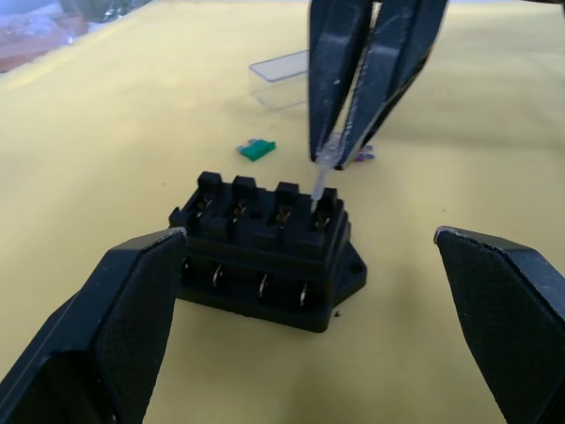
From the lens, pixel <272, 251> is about 127 millimeters away.
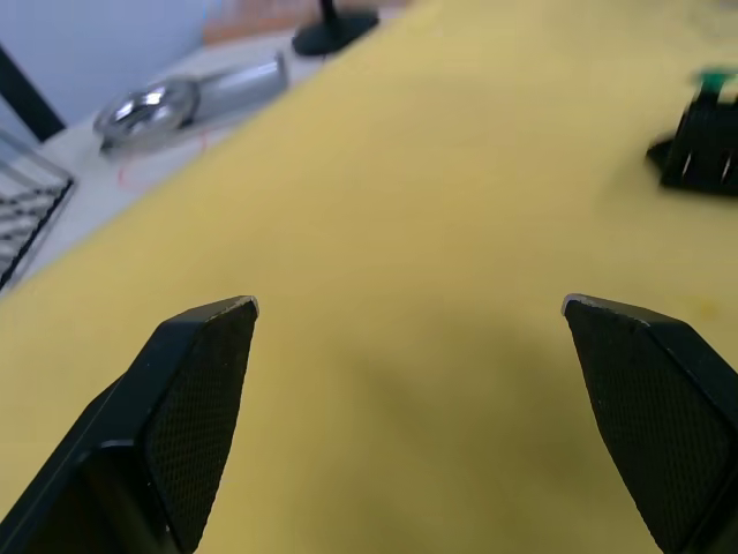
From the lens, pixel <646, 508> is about 72 millimeters away.
